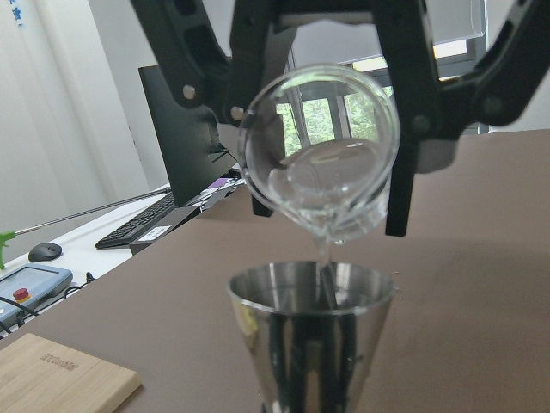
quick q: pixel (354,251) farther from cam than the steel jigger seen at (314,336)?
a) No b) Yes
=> b
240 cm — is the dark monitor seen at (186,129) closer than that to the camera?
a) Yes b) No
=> a
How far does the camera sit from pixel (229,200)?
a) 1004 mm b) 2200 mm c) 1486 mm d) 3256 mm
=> a
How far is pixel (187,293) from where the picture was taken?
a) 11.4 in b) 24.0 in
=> b
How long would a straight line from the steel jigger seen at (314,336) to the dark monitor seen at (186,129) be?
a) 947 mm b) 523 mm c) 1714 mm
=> a
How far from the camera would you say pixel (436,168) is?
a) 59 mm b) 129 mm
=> b
